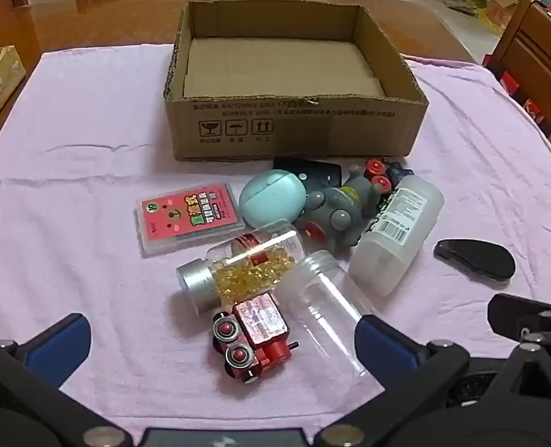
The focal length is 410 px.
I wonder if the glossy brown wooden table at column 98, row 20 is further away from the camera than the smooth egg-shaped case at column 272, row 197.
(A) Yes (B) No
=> A
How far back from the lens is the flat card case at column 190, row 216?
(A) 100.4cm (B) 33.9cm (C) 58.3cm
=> B
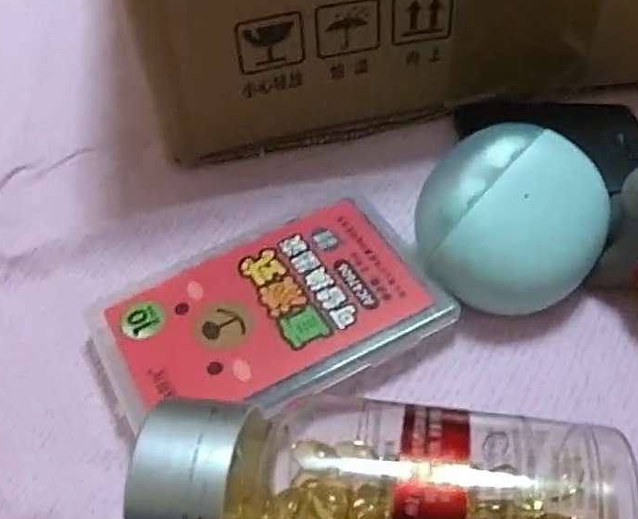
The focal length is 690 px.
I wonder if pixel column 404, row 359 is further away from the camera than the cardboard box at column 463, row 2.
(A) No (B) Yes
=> A
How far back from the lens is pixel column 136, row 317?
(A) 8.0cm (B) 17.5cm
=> B
